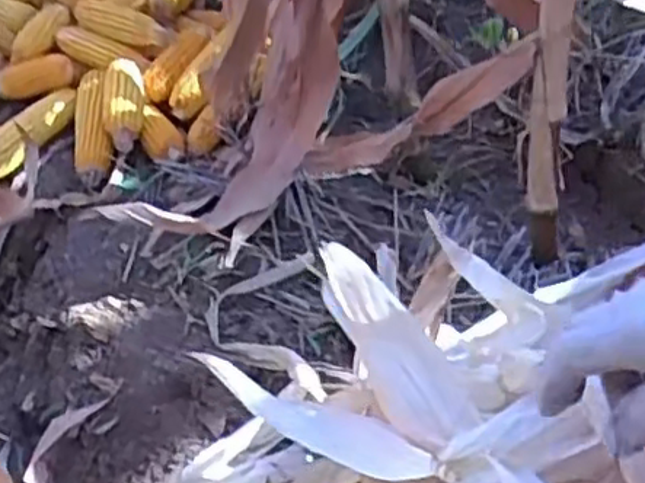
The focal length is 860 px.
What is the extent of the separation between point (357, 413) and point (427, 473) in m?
0.09

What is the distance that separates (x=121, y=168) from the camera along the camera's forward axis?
1165 mm

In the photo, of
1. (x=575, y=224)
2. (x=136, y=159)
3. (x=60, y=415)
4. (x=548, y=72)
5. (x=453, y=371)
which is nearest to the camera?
(x=453, y=371)

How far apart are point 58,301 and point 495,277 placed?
569mm

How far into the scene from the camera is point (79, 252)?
43.25 inches

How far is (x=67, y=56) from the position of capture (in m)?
1.37

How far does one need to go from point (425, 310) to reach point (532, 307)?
97 millimetres

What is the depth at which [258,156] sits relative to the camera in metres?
1.12

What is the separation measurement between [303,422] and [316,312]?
303mm

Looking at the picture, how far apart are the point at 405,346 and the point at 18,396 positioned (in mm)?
582

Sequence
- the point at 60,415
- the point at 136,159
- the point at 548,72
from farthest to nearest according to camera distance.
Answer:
the point at 136,159 → the point at 60,415 → the point at 548,72

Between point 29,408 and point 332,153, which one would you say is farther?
point 332,153

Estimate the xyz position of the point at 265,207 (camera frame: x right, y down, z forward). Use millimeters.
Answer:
(-72, -43, 1088)

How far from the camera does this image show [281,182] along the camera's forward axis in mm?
1107

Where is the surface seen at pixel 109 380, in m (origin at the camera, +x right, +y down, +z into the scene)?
(-0.232, 0.151, 0.939)

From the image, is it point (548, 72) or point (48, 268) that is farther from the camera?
point (48, 268)

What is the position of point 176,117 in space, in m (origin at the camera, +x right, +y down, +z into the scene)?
(-0.222, -0.189, 1.301)

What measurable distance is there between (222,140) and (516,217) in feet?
1.33

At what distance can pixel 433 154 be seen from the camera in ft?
3.90

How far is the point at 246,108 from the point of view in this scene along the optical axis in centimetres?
119.9

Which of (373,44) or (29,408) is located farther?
(373,44)

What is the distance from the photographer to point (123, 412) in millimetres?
907

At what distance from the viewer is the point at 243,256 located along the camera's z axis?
1058 millimetres
